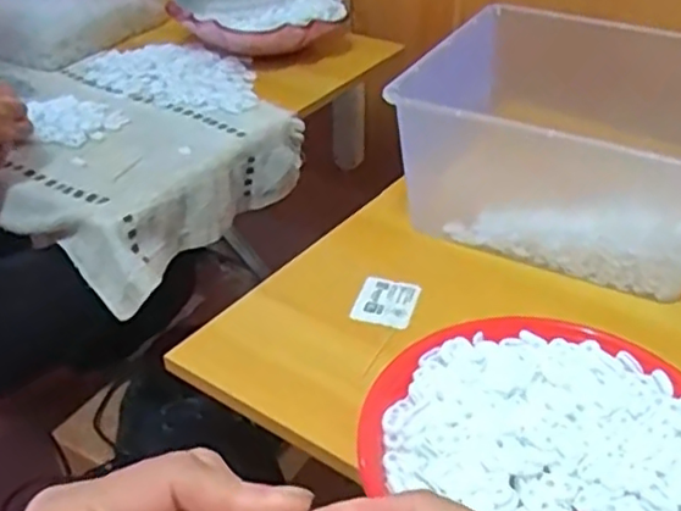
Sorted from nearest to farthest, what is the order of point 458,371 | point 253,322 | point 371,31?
point 458,371 → point 253,322 → point 371,31

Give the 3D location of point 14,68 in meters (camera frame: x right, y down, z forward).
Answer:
(-0.432, -0.247, 1.004)

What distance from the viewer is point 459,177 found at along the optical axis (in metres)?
0.655

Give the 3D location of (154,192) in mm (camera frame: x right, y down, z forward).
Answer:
(-183, -63, 747)

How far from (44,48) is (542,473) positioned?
82.9cm

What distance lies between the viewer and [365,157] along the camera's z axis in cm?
128.9

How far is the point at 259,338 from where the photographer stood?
595 mm

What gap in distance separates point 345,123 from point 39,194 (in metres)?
0.586

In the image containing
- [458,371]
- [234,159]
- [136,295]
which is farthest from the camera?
[234,159]

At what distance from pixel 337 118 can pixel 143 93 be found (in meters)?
0.375

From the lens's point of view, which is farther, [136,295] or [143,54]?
[143,54]

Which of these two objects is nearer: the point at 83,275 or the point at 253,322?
the point at 253,322

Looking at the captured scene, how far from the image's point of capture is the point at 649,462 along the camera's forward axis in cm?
45.2

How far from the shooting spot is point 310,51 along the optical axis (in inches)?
41.03

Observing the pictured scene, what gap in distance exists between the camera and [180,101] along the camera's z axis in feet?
2.972

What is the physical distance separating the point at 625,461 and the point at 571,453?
1.25 inches

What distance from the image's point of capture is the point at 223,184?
82.2cm

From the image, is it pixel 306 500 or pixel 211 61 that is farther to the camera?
pixel 211 61

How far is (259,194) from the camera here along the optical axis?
88.6 cm

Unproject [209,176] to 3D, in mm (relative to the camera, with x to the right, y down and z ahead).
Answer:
(-139, -84, 800)

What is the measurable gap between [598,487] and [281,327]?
10.47 inches

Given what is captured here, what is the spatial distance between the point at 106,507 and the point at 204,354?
343mm

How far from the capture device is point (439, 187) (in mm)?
663
